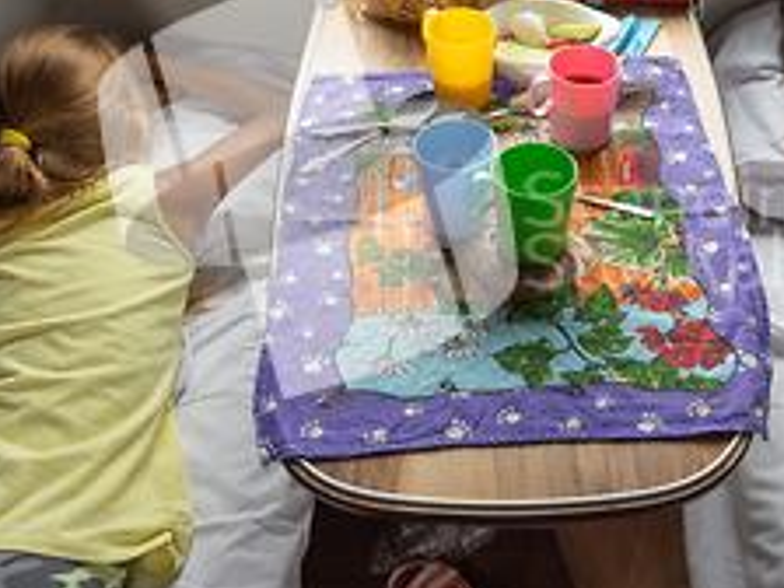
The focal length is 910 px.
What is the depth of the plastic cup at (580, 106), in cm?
130.4
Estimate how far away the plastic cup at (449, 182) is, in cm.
118.5
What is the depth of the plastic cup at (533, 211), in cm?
113.4
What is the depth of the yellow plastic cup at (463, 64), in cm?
139.5
